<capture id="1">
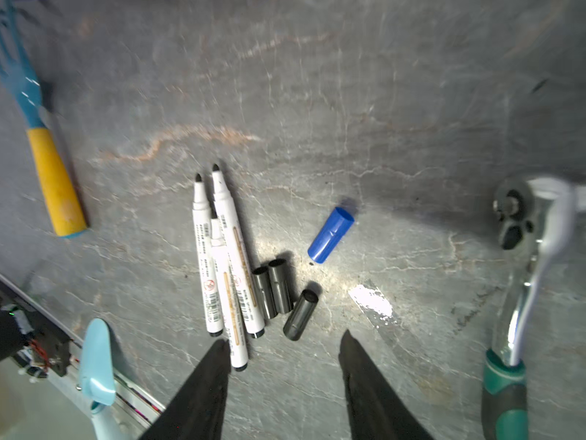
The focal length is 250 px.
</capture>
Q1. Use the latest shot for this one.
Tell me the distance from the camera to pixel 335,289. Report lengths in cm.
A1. 17.1 cm or so.

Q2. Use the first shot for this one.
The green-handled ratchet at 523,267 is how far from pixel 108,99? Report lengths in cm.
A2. 30.3 cm or so.

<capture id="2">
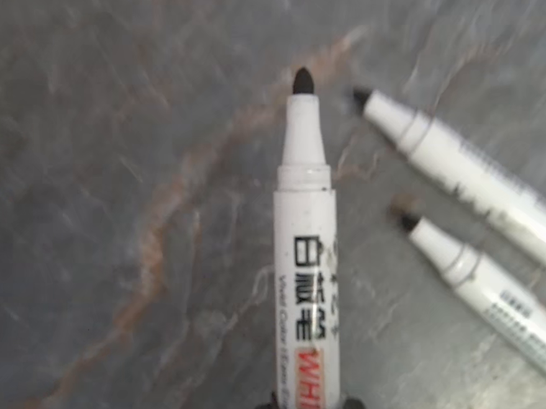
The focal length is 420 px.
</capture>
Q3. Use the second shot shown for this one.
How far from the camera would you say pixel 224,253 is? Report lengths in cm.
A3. Approximately 13.5 cm.

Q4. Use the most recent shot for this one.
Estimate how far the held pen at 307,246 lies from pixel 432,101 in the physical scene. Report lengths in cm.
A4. Roughly 7.6 cm.

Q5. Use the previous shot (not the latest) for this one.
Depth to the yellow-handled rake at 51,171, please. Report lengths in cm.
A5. Estimated at 23.2 cm.

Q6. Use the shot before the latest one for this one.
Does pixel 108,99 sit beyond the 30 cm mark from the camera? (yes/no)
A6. No.

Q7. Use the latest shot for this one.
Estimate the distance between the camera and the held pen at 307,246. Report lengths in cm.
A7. It's roughly 8.6 cm from the lens.

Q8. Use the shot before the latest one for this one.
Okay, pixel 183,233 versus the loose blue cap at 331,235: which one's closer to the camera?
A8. I'd say the loose blue cap at 331,235.

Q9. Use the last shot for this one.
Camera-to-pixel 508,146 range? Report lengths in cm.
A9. Close to 12.9 cm.

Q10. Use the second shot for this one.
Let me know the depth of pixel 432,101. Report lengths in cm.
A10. 13.2 cm.

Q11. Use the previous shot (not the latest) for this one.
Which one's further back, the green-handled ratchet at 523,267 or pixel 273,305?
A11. Pixel 273,305.

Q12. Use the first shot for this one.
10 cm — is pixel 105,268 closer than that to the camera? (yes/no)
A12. No.

